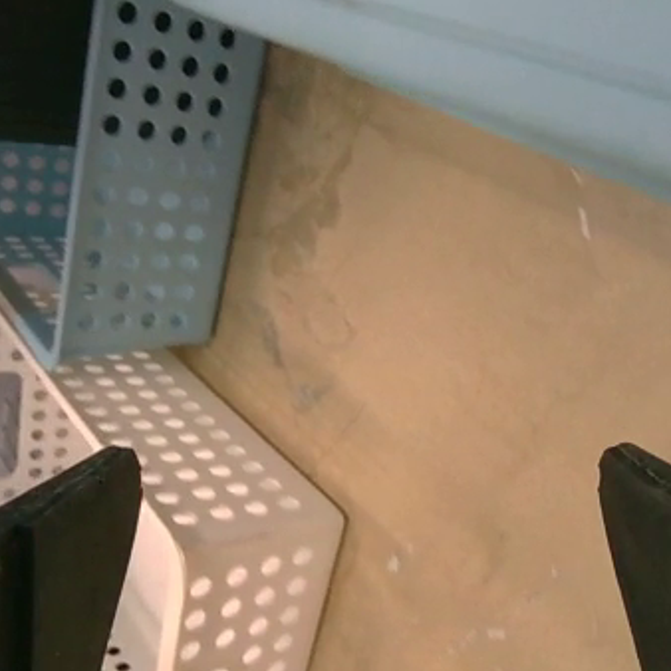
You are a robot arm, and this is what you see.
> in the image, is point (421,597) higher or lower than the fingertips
Lower
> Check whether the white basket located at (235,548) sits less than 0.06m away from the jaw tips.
No
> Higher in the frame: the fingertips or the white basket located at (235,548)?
The fingertips
